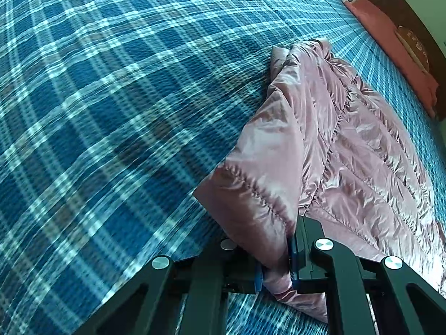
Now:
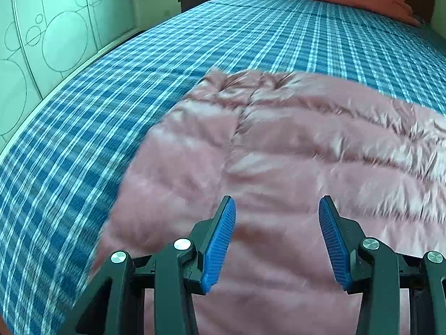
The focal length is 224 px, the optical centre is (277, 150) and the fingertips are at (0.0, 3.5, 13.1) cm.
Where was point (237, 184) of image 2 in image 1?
[342, 145]
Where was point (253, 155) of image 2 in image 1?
[354, 131]
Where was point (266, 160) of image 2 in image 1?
[361, 141]
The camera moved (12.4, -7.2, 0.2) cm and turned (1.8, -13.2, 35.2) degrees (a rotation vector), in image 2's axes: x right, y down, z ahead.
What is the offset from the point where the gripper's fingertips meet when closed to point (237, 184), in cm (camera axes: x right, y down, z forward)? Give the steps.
Match in image 1: (342, 145)
Lens distortion: small
Corrected for the turn = (342, 145) rotated by (-1.8, 13.2, -35.2) degrees = (385, 95)
Shift in x = 385 − 237 = 148 px
Pixels from centre = 385 − 277 = 108 px
Depth = (focal length × move right − pixels from centre × move ahead) / shift = (224 × 12.4 − 108 × 0.2) / 148 = (2777.6 − 21.6) / 148 = 2756 / 148 = 18.6 cm
Right of the camera = (x − centre x) × depth / focal length = (237 − 277) × 18.6 / 224 = -3.3 cm
Down from the camera = (y − centre y) × depth / focal length = (184 − 150) × 18.6 / 224 = 2.8 cm
From the fingertips = (right, down, depth) − fingertips = (-3.3, 2.8, 18.6) − (0.0, 3.5, 13.1) = (-3.3, -0.7, 5.5) cm
If I closed now, would that point be between the fingertips? no
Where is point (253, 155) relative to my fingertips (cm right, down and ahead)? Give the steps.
Match in image 1: (354, 131)
Lens distortion: small
Corrected for the turn = (354, 131) rotated by (-1.8, 13.2, -35.2) degrees = (387, 75)
Shift in x = 387 − 253 = 134 px
Pixels from centre = 387 − 277 = 110 px
Depth = (focal length × move right − pixels from centre × move ahead) / shift = (224 × 12.4 − 110 × 0.2) / 134 = (2777.6 − 22) / 134 = 2755.6 / 134 = 20.6 cm
Right of the camera = (x − centre x) × depth / focal length = (253 − 277) × 20.6 / 224 = -2.2 cm
Down from the camera = (y − centre y) × depth / focal length = (155 − 150) × 20.6 / 224 = 0.5 cm
From the fingertips = (right, down, depth) − fingertips = (-2.2, 0.5, 20.6) − (0.0, 3.5, 13.1) = (-2.2, -3.0, 7.5) cm
If I closed now, would that point be between the fingertips? no
